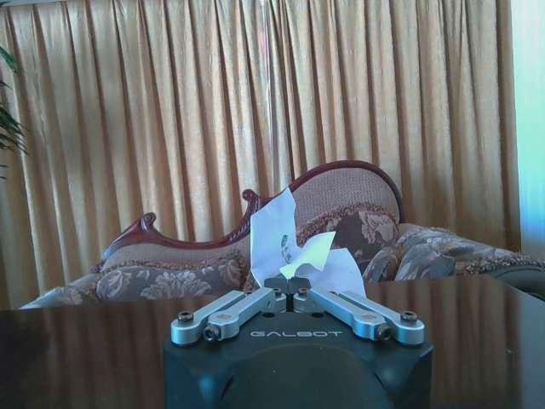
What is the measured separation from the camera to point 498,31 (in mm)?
2210

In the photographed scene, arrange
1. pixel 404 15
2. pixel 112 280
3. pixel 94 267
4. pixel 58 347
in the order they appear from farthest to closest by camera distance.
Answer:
pixel 404 15 > pixel 94 267 > pixel 112 280 > pixel 58 347

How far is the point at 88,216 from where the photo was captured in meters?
2.380

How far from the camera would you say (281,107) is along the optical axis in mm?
2274

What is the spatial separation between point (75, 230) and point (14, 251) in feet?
1.504

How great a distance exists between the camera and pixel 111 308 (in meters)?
0.595

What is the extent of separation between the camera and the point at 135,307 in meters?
0.594

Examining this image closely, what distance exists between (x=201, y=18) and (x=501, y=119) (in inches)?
84.48

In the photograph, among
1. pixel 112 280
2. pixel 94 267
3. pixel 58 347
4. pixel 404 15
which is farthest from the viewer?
pixel 404 15

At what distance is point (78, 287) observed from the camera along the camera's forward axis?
5.063 ft

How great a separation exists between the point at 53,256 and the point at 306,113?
206.9 centimetres

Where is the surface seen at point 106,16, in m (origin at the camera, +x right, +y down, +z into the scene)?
(-1.104, -1.295, 2.248)

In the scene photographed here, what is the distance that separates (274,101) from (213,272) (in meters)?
1.272

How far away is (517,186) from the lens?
7.371 feet

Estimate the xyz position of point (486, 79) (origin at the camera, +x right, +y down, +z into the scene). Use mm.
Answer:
(1483, -863, 2246)

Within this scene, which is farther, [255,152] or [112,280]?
[255,152]

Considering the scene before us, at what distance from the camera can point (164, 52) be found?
226.0cm

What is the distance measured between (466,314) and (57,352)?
560mm

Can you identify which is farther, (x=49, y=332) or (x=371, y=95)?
(x=371, y=95)

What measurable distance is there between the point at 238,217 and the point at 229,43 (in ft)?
3.888

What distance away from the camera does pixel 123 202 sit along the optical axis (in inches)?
93.01

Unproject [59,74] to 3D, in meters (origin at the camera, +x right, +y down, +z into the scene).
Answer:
(-1.452, -0.914, 2.284)
